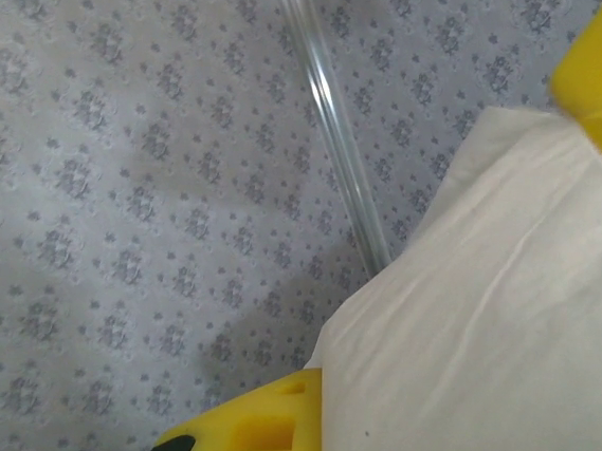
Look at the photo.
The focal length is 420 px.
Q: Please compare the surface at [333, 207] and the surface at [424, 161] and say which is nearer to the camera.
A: the surface at [424, 161]
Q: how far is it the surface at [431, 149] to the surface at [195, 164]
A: 37.4 cm
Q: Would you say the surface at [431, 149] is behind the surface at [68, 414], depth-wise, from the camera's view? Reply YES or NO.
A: YES
